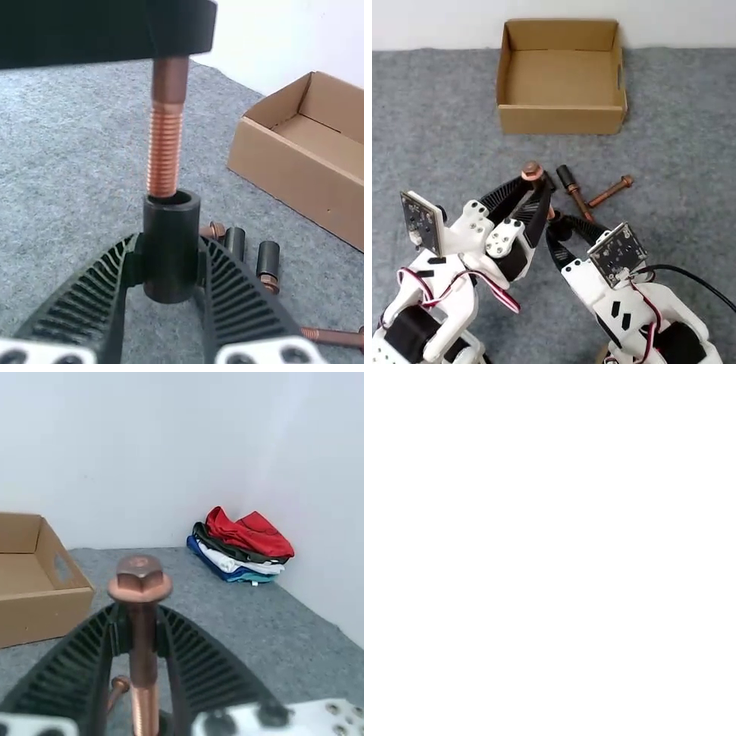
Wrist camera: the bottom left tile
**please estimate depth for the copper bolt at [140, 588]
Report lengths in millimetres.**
about 118 millimetres

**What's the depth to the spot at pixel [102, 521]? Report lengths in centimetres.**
about 61.0 centimetres

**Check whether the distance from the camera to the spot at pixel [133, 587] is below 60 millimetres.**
no

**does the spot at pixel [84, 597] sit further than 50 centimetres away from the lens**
no

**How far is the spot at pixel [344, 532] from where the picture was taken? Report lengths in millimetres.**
about 672 millimetres

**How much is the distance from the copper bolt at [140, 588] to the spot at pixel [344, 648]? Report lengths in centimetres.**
about 60.9 centimetres

